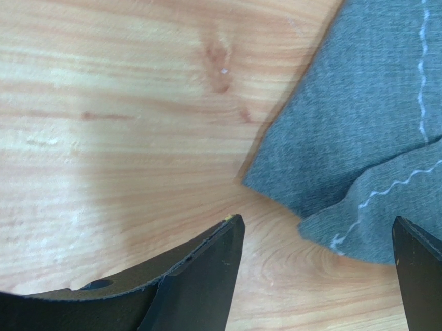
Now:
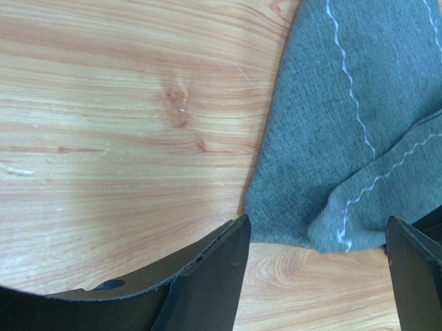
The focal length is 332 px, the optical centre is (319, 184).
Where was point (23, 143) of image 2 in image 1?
[43, 107]
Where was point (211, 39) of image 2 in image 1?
out of view
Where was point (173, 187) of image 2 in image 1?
[213, 163]
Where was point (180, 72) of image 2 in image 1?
[222, 25]
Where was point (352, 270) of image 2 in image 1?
hidden
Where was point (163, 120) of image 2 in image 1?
[202, 83]
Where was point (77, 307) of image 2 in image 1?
on the gripper
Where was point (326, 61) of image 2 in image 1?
[392, 15]
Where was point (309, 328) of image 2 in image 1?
[354, 322]
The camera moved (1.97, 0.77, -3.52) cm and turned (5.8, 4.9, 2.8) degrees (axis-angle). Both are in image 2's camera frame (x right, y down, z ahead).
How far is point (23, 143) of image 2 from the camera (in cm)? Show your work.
In image 1: (43, 107)
Lens distortion: small
Corrected for the turn = (43, 107) rotated by (-5.8, -4.9, -2.8) degrees = (-6, 152)
Parallax in x = -6 - 23 = -29 px
Pixels from centre = -6 - 319 = -325 px
Depth = (focal length × move right - pixels from centre × move ahead) / parallax = (332 × 1.97 - (-325) × (-3.52)) / (-29) = (654.04 - 1144) / (-29) = -489.96 / (-29) = 16.9 cm
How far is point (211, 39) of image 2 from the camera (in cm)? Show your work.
In image 1: out of view, so can't triangulate
Estimated depth ≈ 23.0 cm
